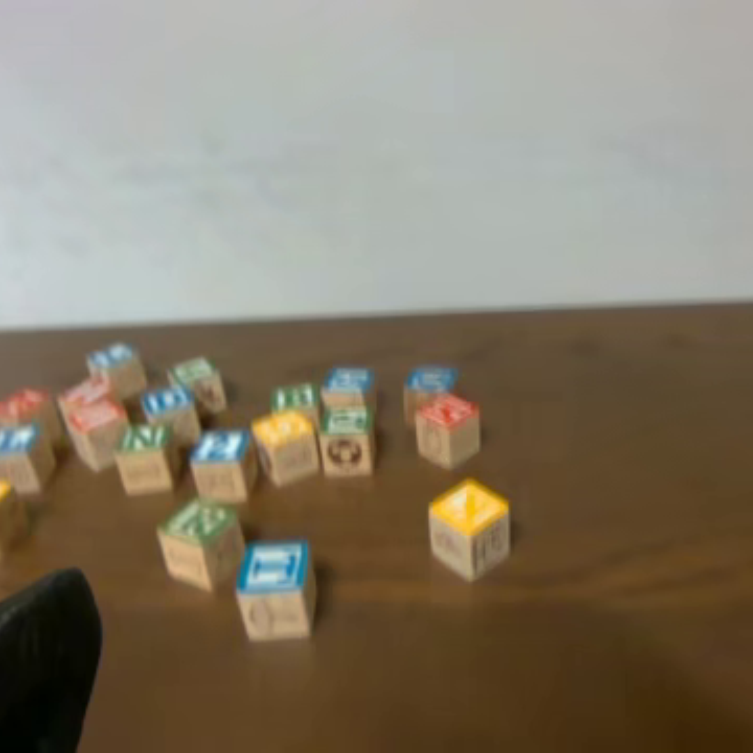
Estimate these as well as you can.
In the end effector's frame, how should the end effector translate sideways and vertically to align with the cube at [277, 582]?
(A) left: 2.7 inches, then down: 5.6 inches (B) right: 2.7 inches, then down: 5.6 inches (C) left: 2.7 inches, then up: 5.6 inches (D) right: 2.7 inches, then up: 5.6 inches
A
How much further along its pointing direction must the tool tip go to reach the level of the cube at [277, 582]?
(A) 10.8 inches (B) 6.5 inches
B
